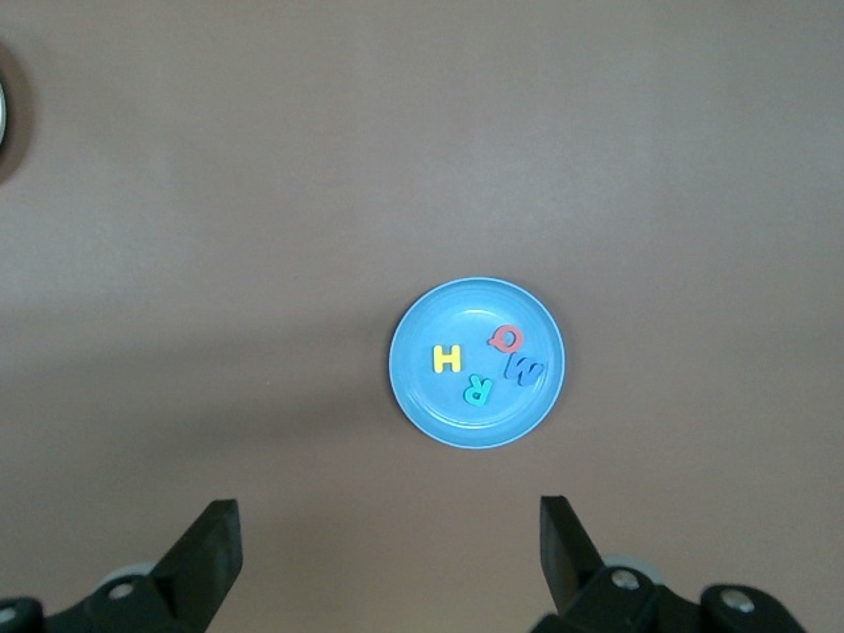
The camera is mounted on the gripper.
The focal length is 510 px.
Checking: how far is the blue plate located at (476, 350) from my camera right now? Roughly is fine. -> 59 centimetres
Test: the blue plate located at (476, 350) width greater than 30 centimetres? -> no
